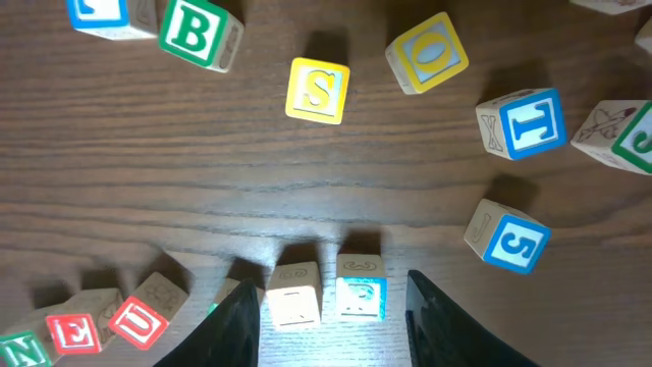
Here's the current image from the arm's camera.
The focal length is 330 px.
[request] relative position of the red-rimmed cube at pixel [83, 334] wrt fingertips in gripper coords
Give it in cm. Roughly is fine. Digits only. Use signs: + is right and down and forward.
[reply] [-16, 11, 8]
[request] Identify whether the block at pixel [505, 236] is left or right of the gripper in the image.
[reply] right
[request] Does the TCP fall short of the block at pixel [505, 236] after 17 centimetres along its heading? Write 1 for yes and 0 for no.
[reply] 0
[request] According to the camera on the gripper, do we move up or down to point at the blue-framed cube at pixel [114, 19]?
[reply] up
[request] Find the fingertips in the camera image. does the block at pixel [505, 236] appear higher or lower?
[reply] higher
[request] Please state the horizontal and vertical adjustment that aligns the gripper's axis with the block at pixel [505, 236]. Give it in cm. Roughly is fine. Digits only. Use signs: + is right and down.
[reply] [10, 3]
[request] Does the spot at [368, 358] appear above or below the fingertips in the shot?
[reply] below
